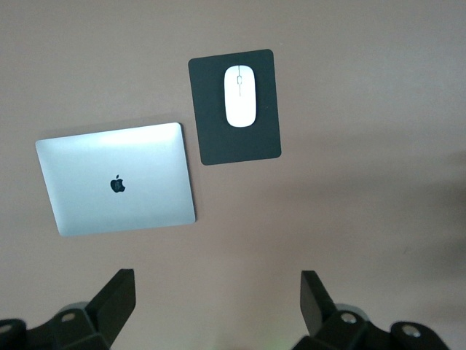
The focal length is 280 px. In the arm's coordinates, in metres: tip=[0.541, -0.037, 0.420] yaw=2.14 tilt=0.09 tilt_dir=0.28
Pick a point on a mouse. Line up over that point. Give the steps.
Mouse: at (240, 82)
Where the gripper would land: (235, 172)
Offset right in the picture ≈ 0.014 m
Offset up in the picture ≈ 0.175 m
Picture right, in the arm's axes = (cos(yaw), sin(yaw)) = (cos(2.14), sin(2.14)) = (-0.539, 0.842)
Picture up, in the arm's axes = (-sin(yaw), cos(yaw)) = (-0.842, -0.539)
Move = offset right · picture right + offset up · picture up = 0.014 · (-0.539, 0.842) + 0.175 · (-0.842, -0.539) = (-0.155, -0.083) m
New position = tip + move = (0.541, -0.037) + (-0.155, -0.083) = (0.386, -0.120) m
Length of the move = √((-0.155)² + (-0.083)²) = 0.176 m
Lined up already (within 0.02 m)? 0.176 ≥ 0.02, so no
